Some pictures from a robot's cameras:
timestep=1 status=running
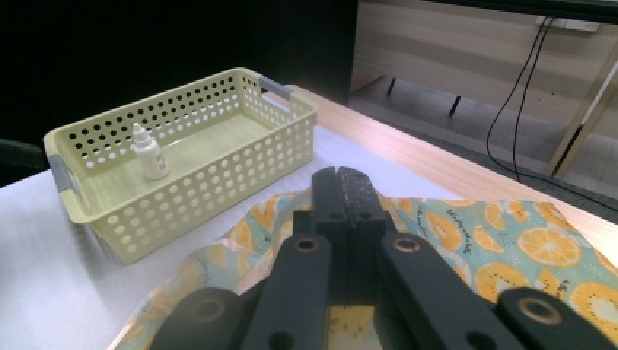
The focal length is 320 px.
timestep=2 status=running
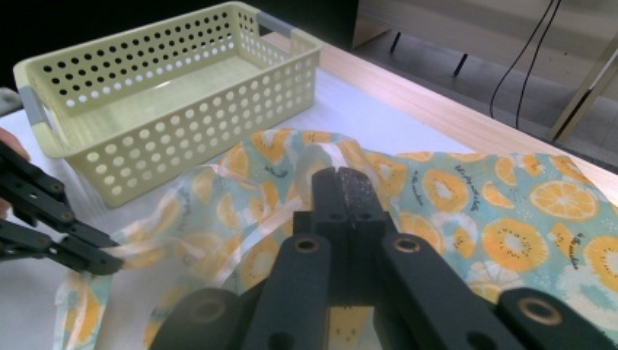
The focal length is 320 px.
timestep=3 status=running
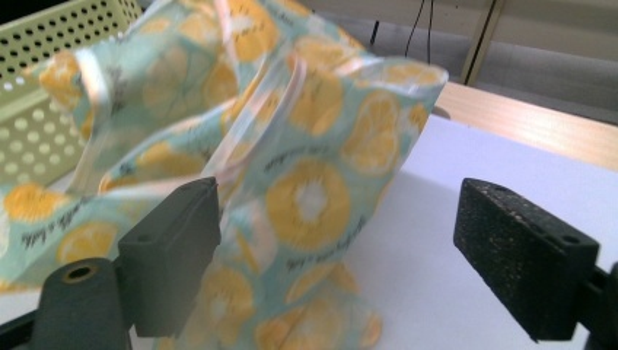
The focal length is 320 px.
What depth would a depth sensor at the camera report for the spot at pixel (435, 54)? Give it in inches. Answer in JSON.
{"result_in": 65.1}
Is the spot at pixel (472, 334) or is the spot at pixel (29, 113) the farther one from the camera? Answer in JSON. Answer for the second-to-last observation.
{"result": "spot at pixel (29, 113)"}
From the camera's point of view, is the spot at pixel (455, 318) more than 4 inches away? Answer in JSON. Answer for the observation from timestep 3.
{"result": true}
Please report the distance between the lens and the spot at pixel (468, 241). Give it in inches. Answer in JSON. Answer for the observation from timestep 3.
{"result_in": 3.5}
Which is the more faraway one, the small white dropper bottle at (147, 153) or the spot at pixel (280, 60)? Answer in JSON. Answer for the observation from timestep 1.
{"result": "spot at pixel (280, 60)"}
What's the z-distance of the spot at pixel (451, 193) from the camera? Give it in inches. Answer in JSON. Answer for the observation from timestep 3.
{"result_in": 10.6}
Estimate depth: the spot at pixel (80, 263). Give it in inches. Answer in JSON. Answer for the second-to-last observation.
{"result_in": 8.3}
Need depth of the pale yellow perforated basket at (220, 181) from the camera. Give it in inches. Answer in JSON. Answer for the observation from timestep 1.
{"result_in": 14.1}
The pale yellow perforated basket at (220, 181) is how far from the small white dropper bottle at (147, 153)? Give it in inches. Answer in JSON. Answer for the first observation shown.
{"result_in": 5.1}
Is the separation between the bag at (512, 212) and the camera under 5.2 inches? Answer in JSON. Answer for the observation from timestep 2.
{"result": false}
